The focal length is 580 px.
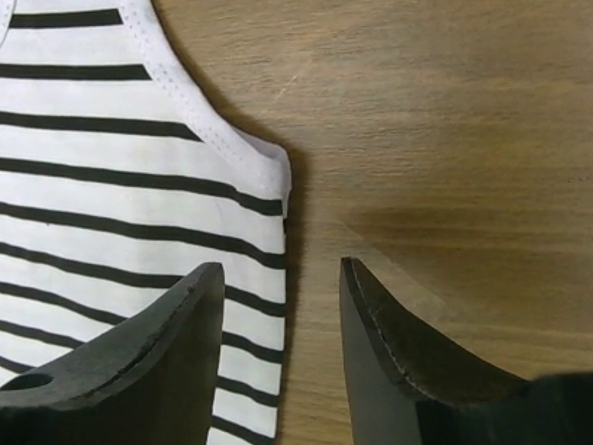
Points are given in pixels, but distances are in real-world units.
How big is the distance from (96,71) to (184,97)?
0.037m

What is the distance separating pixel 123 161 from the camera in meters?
0.201

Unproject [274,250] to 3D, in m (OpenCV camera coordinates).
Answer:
(-0.007, 0.009, 0.183)

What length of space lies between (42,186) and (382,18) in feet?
0.469

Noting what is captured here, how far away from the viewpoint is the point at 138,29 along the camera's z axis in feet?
0.609

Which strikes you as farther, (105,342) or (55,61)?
(55,61)

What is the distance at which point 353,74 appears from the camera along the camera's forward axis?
0.543 ft

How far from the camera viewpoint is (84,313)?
0.750 feet

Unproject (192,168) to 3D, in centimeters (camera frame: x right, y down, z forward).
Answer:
(-3.5, -1.8, 19.0)

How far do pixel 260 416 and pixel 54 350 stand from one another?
9.6 centimetres

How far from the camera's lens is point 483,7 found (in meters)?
0.147

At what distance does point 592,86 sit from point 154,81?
5.14 inches

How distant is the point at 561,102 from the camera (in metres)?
0.146

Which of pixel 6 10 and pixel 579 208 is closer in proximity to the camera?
pixel 579 208

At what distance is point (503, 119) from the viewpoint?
15.3 centimetres

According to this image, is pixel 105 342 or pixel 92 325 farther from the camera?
pixel 92 325

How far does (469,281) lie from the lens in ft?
0.554

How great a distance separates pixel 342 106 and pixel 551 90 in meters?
0.057

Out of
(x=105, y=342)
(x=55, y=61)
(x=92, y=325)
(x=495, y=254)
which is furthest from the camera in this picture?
(x=92, y=325)

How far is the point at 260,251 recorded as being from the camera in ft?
0.611

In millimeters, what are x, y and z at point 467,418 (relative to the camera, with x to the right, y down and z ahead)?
(13, 15, 43)

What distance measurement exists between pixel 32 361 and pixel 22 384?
198 millimetres

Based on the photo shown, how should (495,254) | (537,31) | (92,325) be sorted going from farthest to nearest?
(92,325)
(495,254)
(537,31)
